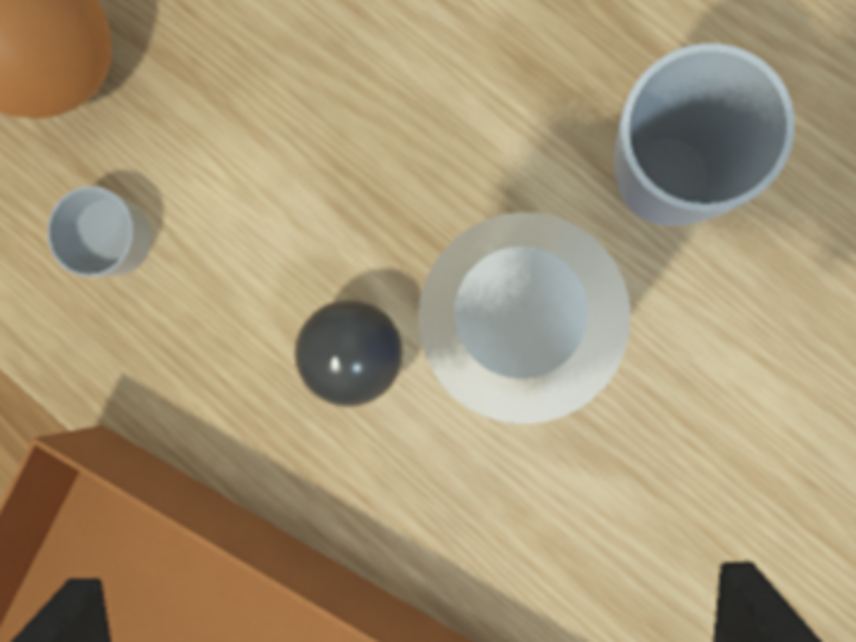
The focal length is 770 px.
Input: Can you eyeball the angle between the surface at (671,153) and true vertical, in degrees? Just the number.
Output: 89
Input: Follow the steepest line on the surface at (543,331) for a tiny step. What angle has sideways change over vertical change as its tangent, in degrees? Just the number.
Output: 90
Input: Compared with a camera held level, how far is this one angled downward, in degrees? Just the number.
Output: 82
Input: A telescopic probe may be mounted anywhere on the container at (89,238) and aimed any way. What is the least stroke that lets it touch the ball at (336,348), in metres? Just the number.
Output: 0.08
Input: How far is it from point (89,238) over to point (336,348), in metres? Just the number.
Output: 0.12
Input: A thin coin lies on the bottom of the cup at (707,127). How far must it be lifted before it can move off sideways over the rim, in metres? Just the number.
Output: 0.07
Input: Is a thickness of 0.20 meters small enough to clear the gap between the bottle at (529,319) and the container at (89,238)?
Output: no
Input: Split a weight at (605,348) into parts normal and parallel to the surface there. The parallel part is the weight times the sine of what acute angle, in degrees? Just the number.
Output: 57
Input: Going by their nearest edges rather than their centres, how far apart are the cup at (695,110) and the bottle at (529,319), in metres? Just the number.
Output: 0.02
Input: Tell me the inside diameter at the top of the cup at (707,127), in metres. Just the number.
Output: 0.04
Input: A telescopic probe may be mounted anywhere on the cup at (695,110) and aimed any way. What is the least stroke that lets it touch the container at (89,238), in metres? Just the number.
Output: 0.18
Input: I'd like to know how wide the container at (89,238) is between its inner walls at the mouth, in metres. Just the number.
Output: 0.03
